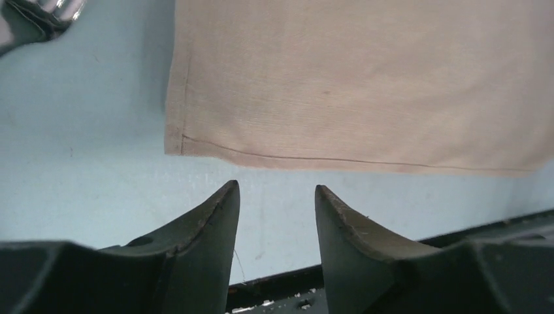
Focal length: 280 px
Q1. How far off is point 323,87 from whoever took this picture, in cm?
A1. 21.4

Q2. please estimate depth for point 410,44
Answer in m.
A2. 0.236

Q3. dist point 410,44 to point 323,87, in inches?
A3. 3.6

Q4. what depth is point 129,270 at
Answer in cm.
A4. 4.6

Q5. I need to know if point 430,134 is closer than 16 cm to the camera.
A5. No.

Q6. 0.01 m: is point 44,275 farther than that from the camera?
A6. Yes.

